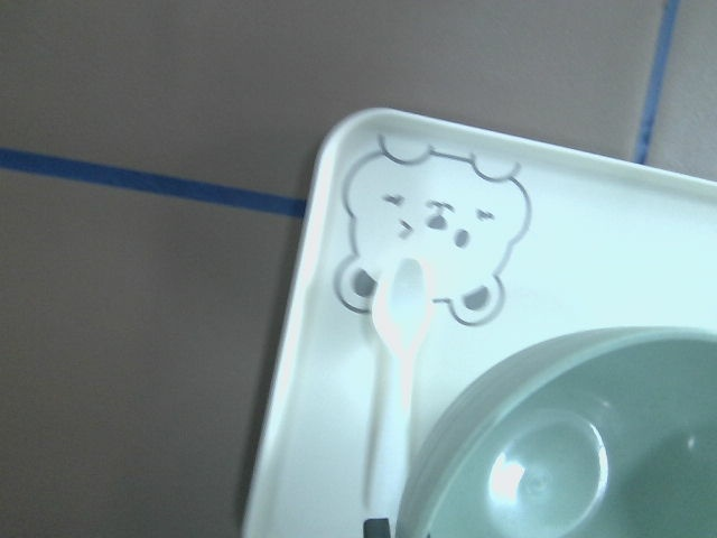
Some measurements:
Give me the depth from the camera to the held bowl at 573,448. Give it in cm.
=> 19.6 cm
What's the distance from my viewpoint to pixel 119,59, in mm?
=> 249 mm
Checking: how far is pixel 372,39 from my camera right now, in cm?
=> 27.6 cm
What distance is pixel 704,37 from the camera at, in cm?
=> 32.5 cm
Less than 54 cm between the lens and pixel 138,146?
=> Yes
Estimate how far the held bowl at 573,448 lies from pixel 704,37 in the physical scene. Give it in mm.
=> 285 mm
